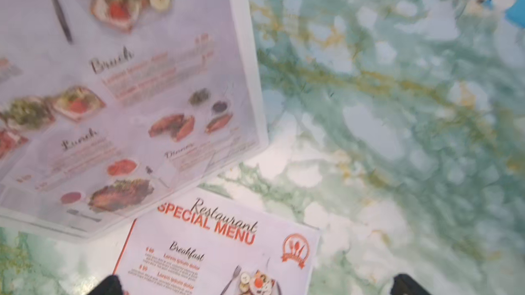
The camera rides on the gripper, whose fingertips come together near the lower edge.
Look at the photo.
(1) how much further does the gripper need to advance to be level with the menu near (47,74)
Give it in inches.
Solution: 3 in.
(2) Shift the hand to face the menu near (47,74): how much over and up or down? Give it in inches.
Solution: Left 4 in, up 2 in.
